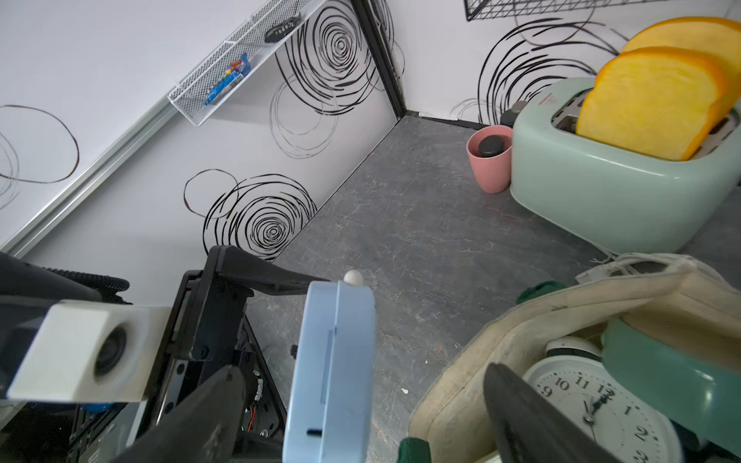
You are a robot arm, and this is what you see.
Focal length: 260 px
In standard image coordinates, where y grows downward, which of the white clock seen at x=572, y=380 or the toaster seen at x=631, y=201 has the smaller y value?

the toaster

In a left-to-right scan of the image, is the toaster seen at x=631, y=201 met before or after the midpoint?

after

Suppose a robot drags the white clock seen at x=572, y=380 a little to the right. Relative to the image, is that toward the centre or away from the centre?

away from the centre

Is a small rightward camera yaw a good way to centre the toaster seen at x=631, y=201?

yes

